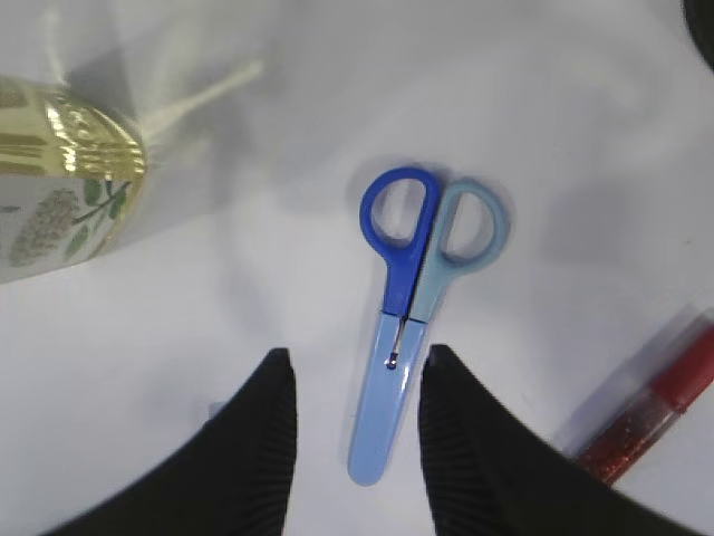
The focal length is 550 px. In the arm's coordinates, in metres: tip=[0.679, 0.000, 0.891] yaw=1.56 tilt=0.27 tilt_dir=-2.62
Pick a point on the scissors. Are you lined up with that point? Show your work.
Scissors: at (420, 270)
Spot straight below the gripper: (382, 271)
Error right in the image ~ 0.014 m
Error up in the image ~ -0.001 m
Image right, in the arm's axes = (cos(yaw), sin(yaw)) = (cos(1.56), sin(1.56)) = (0.011, 1.000)
Image up, in the arm's axes = (-sin(yaw), cos(yaw)) = (-1.000, 0.011)
Move = error right * image right + error up * image up = 0.014 * (0.011, 1.000) + (-0.001) * (-1.000, 0.011) = (0.001, 0.014) m
Goal = tip + move = (0.679, 0.000) + (0.001, 0.014) = (0.680, 0.014) m
Length of the move = sqrt(0.001**2 + 0.014**2) = 0.014 m
Lined up (within 0.02 m)? 0.014 < 0.02, so yes
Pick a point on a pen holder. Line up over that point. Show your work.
Pen holder: at (73, 159)
Spot straight below the gripper: (382, 271)
Error right in the image ~ -0.094 m
Error up in the image ~ 0.042 m
Image right, in the arm's axes = (cos(yaw), sin(yaw)) = (cos(1.56), sin(1.56)) = (0.011, 1.000)
Image up, in the arm's axes = (-sin(yaw), cos(yaw)) = (-1.000, 0.011)
Move = error right * image right + error up * image up = -0.094 * (0.011, 1.000) + 0.042 * (-1.000, 0.011) = (-0.043, -0.094) m
Goal = tip + move = (0.679, 0.000) + (-0.043, -0.094) = (0.636, -0.094) m
Length of the move = sqrt((-0.043)**2 + (-0.094)**2) = 0.103 m
Lined up before the move (within 0.02 m)? 0.103 >= 0.02, so no
